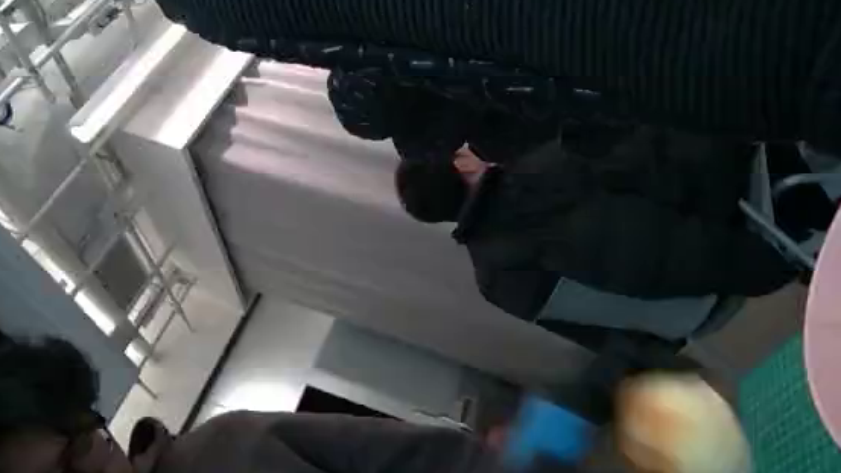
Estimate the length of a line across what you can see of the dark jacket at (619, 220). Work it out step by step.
Real size ≈ 60.1 cm
Endpoints: (455, 237), (736, 209)
Size in pixels = √((736 - 455)² + (237 - 209)²) = 282 px
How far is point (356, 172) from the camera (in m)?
3.108
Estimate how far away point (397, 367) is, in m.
4.483
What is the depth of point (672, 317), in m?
1.291
